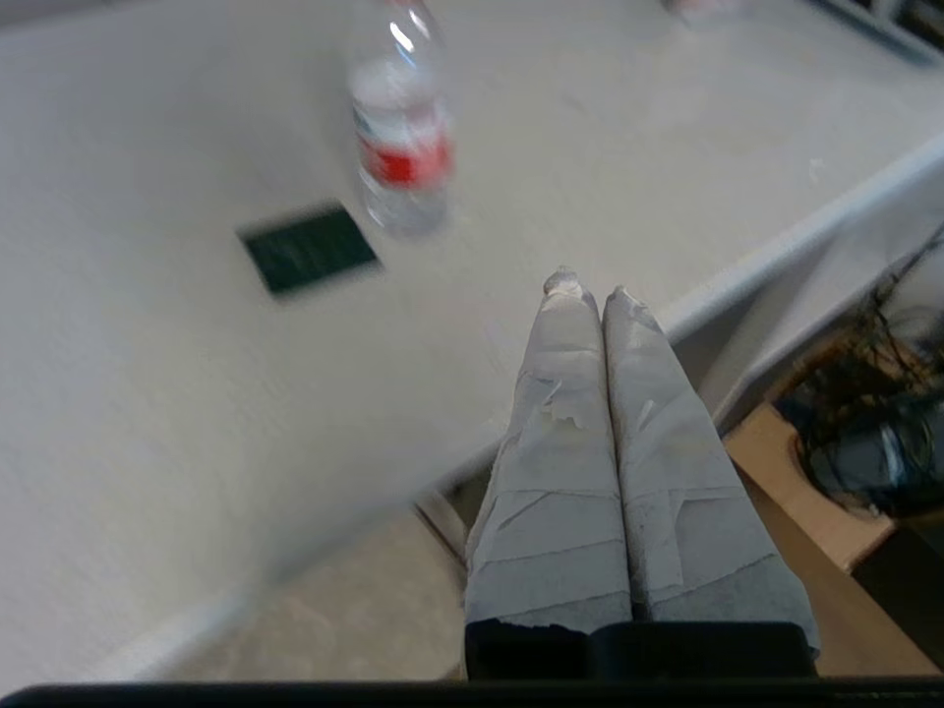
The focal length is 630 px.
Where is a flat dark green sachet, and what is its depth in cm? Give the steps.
Pixel: (309, 248)
Edge pixels: (256, 267), (361, 232)
Size in the image = √((361 − 256)² + (267 − 232)²) = 111 px
Real size ≈ 8.4 cm
Depth = focal length × real size / size in the image = 630 × 8.4 / 111 = 47.7 cm
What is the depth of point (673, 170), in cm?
60.0
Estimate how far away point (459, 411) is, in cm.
44.1
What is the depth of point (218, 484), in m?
0.392
